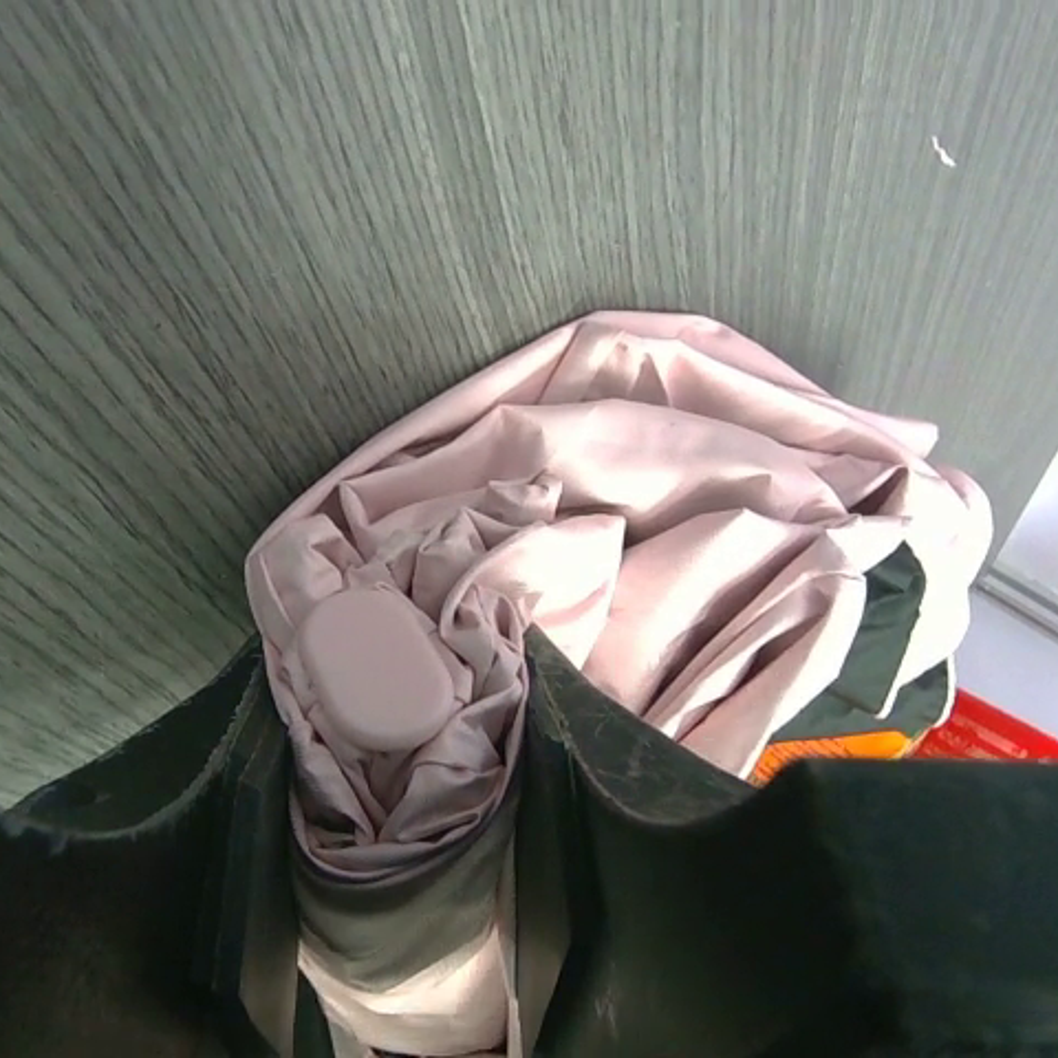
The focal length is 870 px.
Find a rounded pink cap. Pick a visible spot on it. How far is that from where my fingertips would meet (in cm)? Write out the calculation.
Where the fingertips would meet: at (403, 640), depth ≈ 14.9 cm
Rounded pink cap: at (371, 662), depth ≈ 10.9 cm
Forward = object depth - fingertip depth = 10.9 - 14.9 = -4.0 cm
Right of the fingertips ≈ -0.3 cm
Down from the fingertips ≈ -0.2 cm
Total distance = sqrt(forward^2 + right^2 + down^2) = sqrt((-4.0)^2 + (-0.3)^2 + (-0.2)^2) = 4.0 cm
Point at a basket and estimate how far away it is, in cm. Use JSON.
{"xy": [1017, 728], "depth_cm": 53.0}
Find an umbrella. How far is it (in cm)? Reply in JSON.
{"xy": [642, 508], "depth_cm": 16.0}
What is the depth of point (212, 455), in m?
0.124
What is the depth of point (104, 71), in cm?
8.6
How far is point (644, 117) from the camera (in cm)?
14.2
